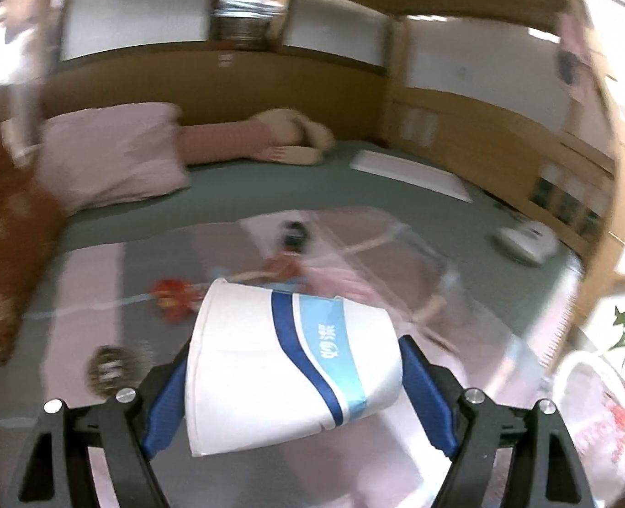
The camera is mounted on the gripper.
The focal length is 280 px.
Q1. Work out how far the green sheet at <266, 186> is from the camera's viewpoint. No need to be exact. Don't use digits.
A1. Eighty centimetres.

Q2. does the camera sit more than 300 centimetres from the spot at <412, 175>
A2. No.

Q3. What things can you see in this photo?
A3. A paper cup, gripper fingers, pillows, a bed with a green sheet, a checked cloth and a wooden bed frame

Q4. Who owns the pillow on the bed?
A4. Can't tell from the photo

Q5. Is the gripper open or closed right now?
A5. Closed around an object

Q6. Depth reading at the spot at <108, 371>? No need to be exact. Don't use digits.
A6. Twenty-six centimetres.

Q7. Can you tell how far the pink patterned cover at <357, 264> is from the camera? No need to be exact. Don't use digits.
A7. Fifty-three centimetres.

